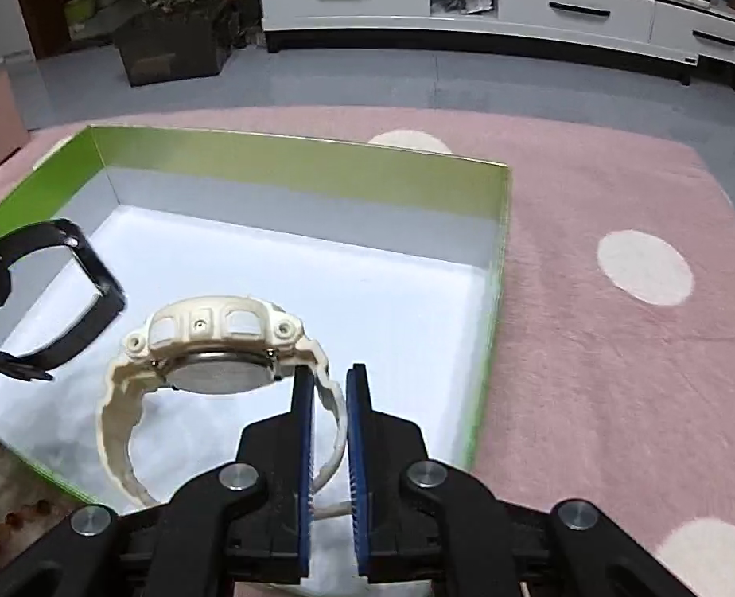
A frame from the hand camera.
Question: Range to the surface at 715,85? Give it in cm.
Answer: 154.3 cm

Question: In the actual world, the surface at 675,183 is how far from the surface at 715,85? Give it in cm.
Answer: 188.5 cm

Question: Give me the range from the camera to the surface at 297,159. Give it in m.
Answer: 0.261 m

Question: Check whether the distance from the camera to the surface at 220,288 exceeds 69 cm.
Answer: No

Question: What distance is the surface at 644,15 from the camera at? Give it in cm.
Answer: 133.2 cm

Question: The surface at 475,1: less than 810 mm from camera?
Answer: No

